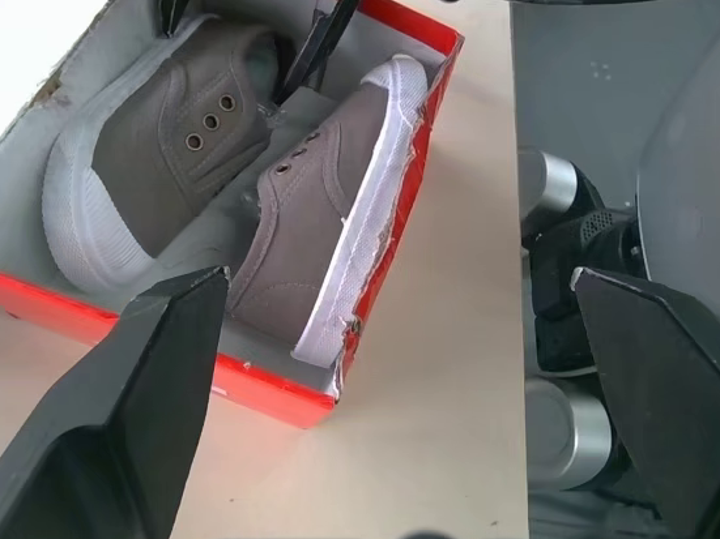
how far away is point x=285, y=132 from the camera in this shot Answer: 11.7 in
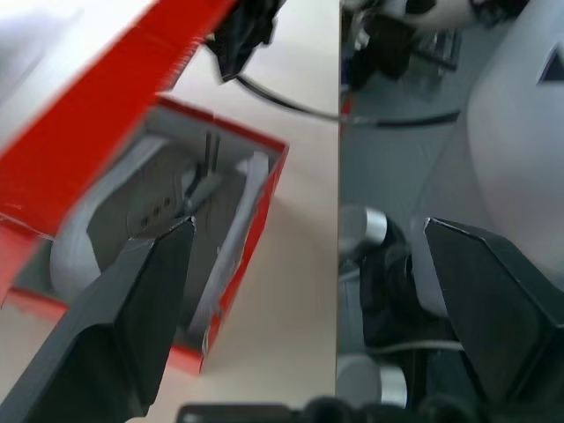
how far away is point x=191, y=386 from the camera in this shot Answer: 10.3 in
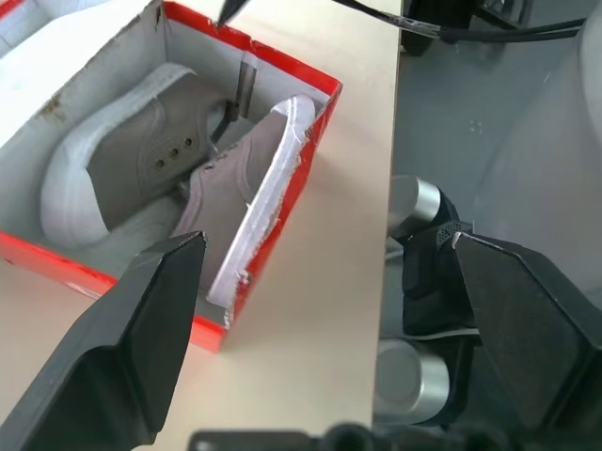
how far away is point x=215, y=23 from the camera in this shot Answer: 10.4 in
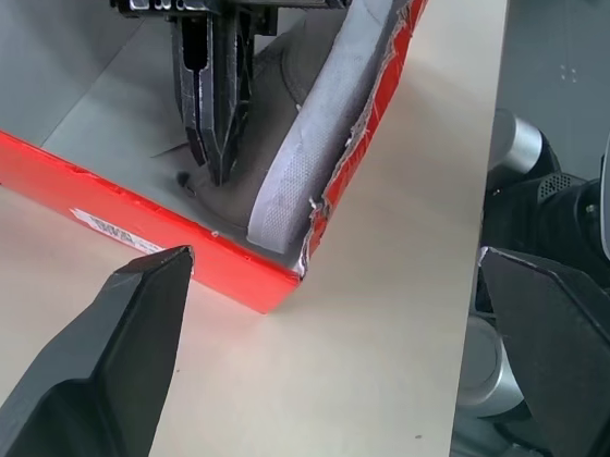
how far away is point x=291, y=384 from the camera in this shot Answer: 8.1 in
